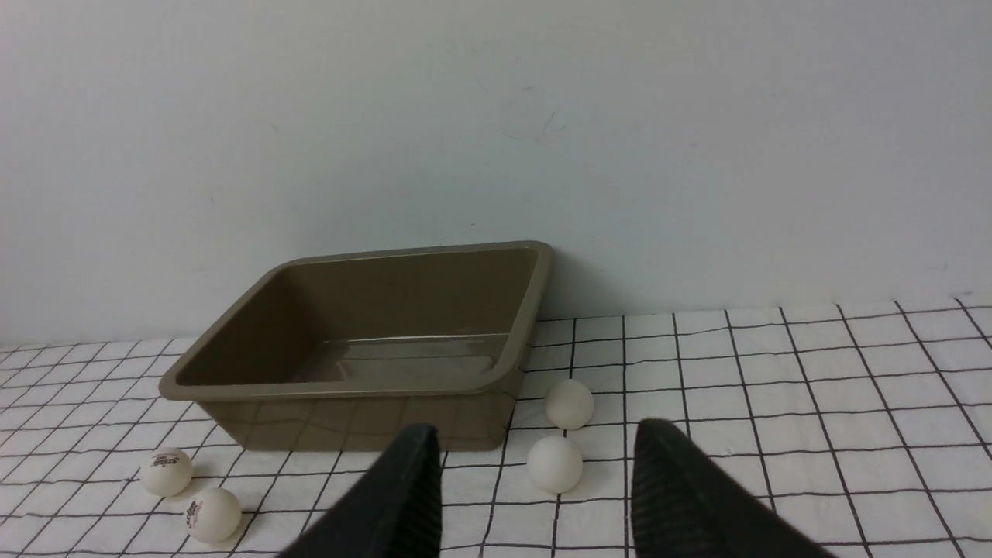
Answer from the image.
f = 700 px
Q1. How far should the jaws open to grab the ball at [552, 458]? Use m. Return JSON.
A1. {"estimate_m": 0.039}

